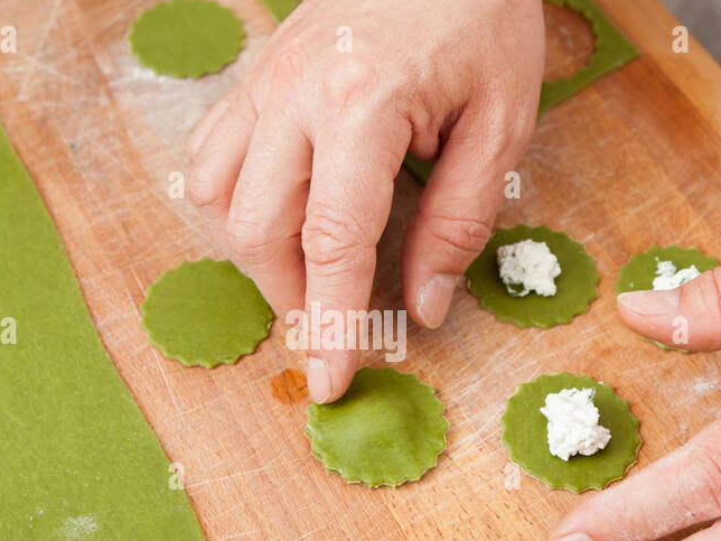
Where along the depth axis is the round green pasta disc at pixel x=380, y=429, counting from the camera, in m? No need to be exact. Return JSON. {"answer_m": 0.54}
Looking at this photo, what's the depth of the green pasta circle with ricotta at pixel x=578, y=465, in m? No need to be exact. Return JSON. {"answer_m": 0.54}
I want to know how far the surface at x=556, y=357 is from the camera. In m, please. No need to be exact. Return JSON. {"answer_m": 0.57}
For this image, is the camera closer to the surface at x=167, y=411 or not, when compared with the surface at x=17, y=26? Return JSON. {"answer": true}
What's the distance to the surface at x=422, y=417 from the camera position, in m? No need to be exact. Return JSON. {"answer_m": 0.55}
